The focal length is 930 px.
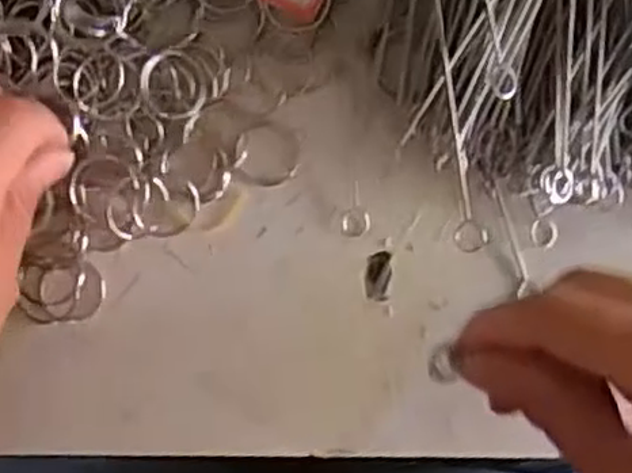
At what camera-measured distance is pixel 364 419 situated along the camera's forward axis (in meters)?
0.347

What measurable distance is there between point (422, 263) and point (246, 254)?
6.6 cm

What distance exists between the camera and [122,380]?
344 millimetres

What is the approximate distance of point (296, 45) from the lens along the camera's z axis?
34.4cm

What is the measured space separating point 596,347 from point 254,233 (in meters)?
0.140

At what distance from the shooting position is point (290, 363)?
0.346m

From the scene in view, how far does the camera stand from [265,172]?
34.6 centimetres

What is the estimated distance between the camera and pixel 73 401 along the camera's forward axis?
0.342 metres

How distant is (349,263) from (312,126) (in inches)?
2.07

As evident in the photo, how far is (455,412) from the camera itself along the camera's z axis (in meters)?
0.344

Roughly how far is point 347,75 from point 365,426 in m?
0.130

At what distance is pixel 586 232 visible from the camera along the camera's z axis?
1.142ft

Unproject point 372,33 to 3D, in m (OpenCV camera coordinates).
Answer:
(0.021, -0.075, 0.346)

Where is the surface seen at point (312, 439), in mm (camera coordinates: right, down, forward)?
(-1, 75, 346)

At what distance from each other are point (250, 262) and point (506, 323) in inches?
4.34

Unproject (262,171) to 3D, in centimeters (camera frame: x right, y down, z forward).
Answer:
(-2.0, -2.4, 34.6)

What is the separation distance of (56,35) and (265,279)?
0.378 feet

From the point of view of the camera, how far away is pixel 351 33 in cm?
34.7
